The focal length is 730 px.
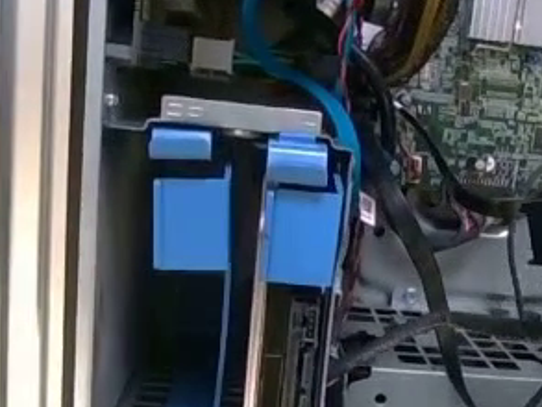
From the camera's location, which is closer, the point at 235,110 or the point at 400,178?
the point at 235,110

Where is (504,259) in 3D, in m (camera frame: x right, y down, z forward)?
(0.119, 0.029, 0.363)

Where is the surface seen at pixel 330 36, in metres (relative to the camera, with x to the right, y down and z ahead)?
(0.022, -0.062, 0.275)

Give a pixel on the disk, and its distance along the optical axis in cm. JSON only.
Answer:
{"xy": [287, 378], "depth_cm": 21.6}

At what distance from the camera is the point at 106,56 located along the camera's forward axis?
20.8cm

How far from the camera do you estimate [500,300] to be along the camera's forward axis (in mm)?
366

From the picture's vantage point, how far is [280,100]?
254mm

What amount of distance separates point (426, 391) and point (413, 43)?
0.132 m

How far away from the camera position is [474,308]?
14.35 inches

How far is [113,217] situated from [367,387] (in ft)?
0.388

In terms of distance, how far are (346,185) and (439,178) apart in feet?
0.483

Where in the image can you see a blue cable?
[250,23]

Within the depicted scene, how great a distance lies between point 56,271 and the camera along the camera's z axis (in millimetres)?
376

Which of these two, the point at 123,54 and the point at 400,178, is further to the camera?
the point at 400,178

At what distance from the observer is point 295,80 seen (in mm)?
261

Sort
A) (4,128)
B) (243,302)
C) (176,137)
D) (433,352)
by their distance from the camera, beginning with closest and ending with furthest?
(176,137), (243,302), (433,352), (4,128)

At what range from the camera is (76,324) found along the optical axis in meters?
0.204

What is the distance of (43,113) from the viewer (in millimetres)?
365
